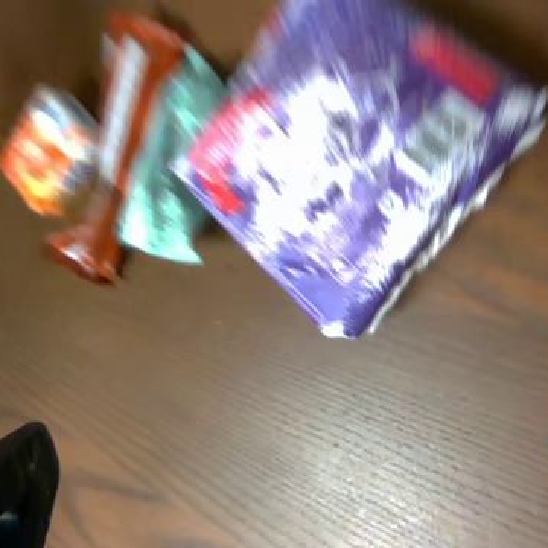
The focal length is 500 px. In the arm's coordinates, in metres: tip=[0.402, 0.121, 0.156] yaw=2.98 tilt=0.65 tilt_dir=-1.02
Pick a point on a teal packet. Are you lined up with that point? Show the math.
Teal packet: pixel (163, 215)
Going straight down, the gripper lands at: (440, 359)
Gap right in the picture ≈ -0.141 m
Gap up in the picture ≈ 0.074 m
Picture right, in the arm's axes = (cos(yaw), sin(yaw)) = (cos(2.98), sin(2.98)) = (-0.987, 0.161)
Picture up, in the arm's axes = (-sin(yaw), cos(yaw)) = (-0.161, -0.987)
Move = gap right · picture right + gap up · picture up = -0.141 · (-0.987, 0.161) + 0.074 · (-0.161, -0.987) = (0.127, -0.096) m
Goal = tip + move = (0.402, 0.121) + (0.127, -0.096) = (0.529, 0.025) m
Distance to move = √(0.127² + (-0.096)²) = 0.159 m
Lined up (within 0.02 m)? 0.159 ≥ 0.02, so no
